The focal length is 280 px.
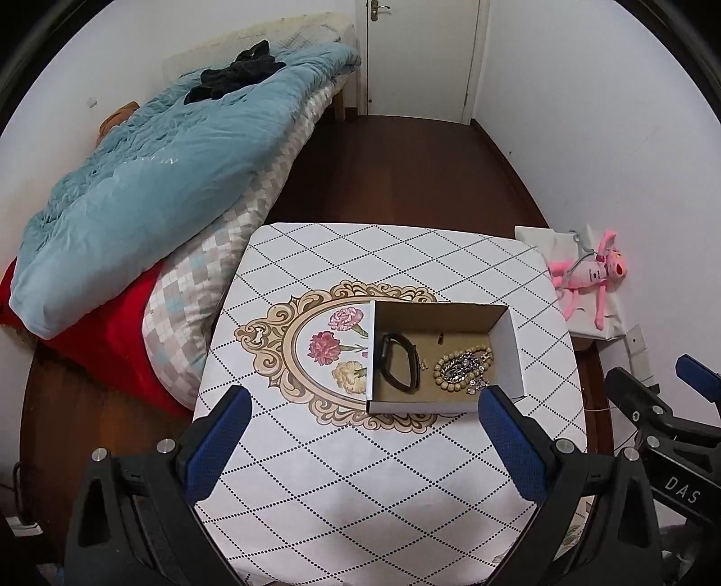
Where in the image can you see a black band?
(399, 363)

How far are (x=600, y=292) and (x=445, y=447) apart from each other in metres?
0.782

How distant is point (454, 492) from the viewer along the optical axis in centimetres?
26.2

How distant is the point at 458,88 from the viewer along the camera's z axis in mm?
1551

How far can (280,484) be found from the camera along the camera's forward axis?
0.267 metres

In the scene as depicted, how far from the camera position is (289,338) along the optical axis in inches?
14.58

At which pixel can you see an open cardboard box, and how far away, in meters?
(507, 352), 0.309 meters

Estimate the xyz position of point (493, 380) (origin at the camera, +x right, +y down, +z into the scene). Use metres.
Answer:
(0.175, 0.099, 0.332)

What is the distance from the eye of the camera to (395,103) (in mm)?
1746

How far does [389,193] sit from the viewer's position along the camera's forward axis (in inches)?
49.49

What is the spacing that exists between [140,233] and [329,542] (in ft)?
1.654

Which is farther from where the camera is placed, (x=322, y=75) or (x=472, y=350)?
(x=322, y=75)

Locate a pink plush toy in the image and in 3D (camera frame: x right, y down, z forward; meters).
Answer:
(590,275), at (0.726, -0.098, 0.656)

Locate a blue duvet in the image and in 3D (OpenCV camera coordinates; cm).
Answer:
(149, 180), at (-36.5, -21.4, 32.9)

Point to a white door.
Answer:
(424,54)

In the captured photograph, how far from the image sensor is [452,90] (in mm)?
1581

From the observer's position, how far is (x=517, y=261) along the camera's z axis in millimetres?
449

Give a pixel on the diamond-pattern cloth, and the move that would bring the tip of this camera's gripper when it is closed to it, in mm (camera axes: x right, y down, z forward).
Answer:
(361, 473), offset (-2, 160, 148)

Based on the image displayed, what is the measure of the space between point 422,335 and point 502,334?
0.110m

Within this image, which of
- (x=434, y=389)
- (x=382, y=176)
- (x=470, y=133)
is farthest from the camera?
(x=470, y=133)

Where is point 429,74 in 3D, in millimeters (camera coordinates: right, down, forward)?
(496, -1744, 1492)

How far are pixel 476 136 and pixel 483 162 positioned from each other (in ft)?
1.593
